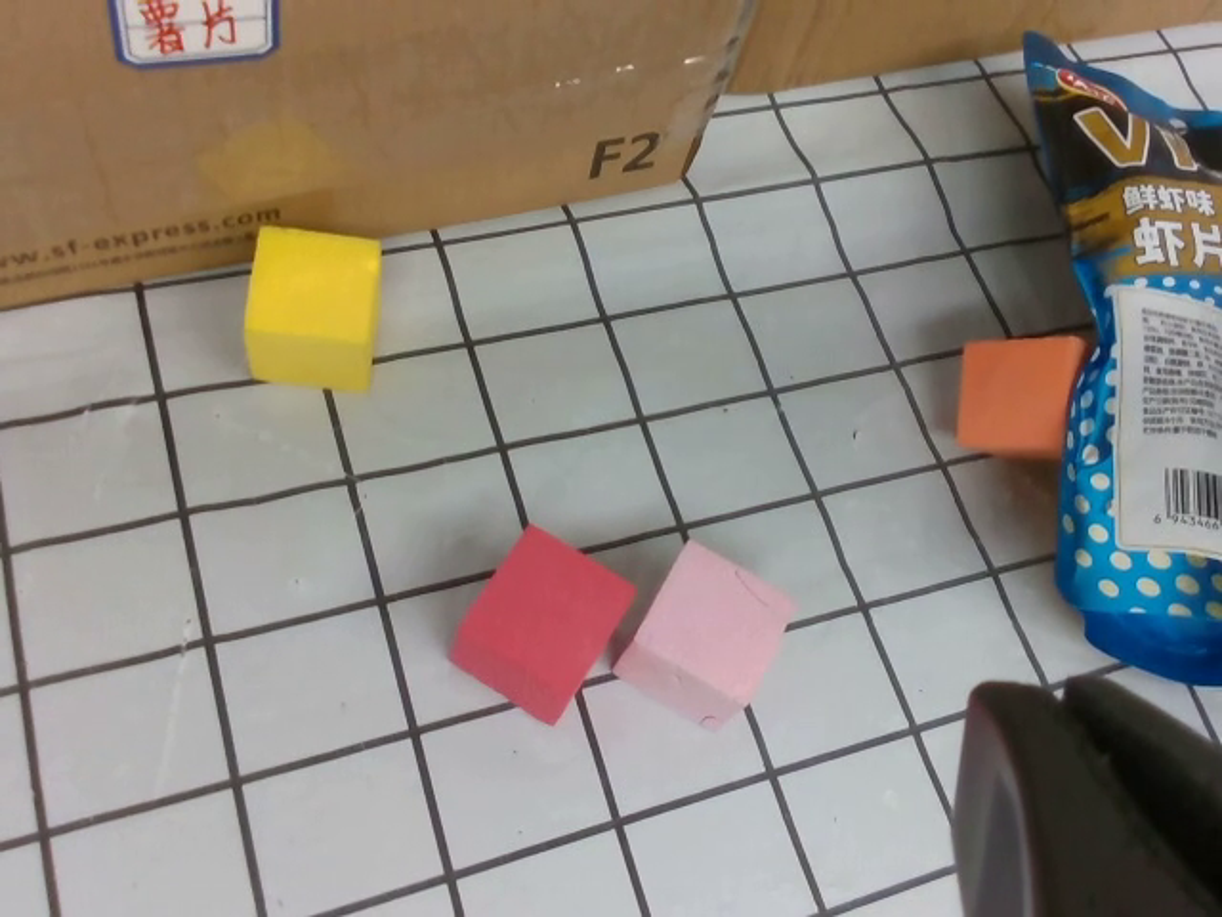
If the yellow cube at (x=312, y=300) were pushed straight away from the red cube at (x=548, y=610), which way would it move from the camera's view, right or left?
left
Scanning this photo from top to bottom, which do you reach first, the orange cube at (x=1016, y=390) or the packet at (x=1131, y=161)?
the packet
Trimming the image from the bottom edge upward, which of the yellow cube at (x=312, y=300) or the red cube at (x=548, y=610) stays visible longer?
the yellow cube
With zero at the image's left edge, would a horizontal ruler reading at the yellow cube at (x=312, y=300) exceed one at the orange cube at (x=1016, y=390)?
no
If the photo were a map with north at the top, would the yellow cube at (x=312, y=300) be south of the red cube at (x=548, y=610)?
no
